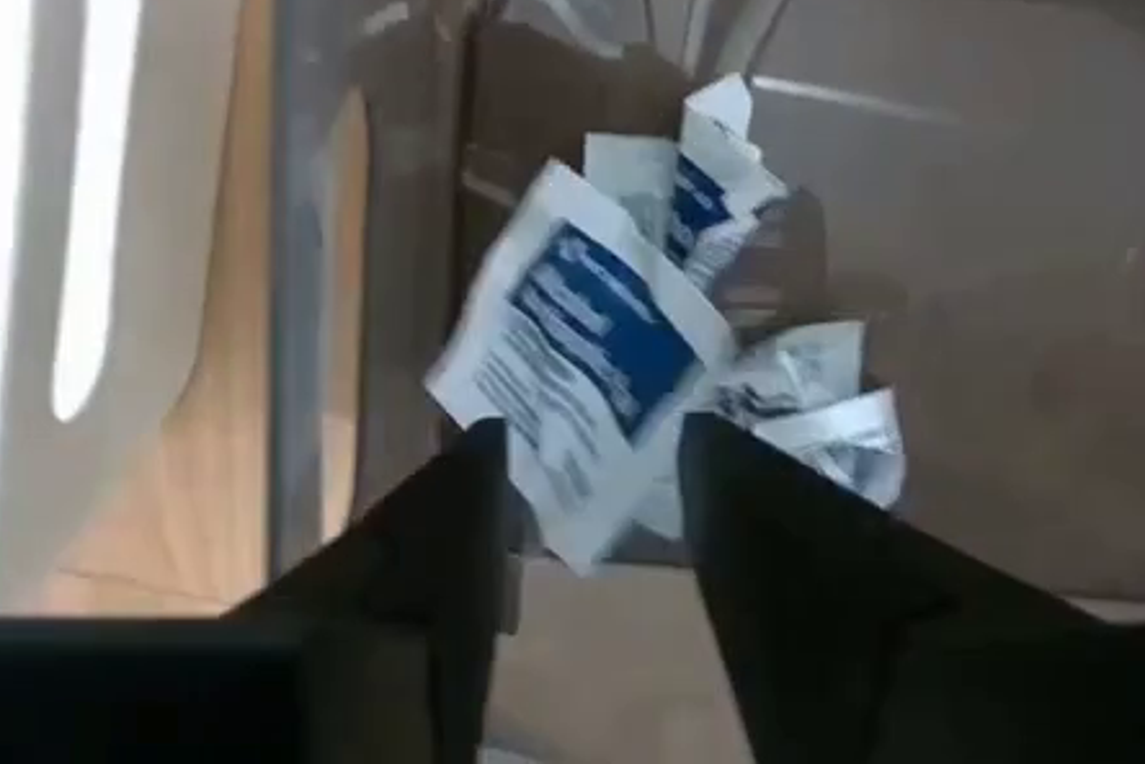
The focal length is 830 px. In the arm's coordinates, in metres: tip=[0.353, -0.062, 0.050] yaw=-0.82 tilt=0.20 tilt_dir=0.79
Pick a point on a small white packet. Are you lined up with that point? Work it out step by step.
Small white packet: pixel (586, 354)
Spot straight below the gripper: (577, 396)
Gap right in the image: about 0.001 m
Gap up in the image: about 0.007 m
Image right, in the arm's axes = (cos(yaw), sin(yaw)) = (cos(-0.82), sin(-0.82)) = (0.682, -0.731)
Image up, in the arm's axes = (-sin(yaw), cos(yaw)) = (0.731, 0.682)
Move = gap right * image right + gap up * image up = 0.001 * (0.682, -0.731) + 0.007 * (0.731, 0.682) = (0.006, 0.004) m
New position = tip + move = (0.353, -0.062) + (0.006, 0.004) = (0.359, -0.058) m
Length of the move = sqrt(0.006^2 + 0.004^2) = 0.007 m
Lined up (within 0.02 m)? 0.007 < 0.02, so yes
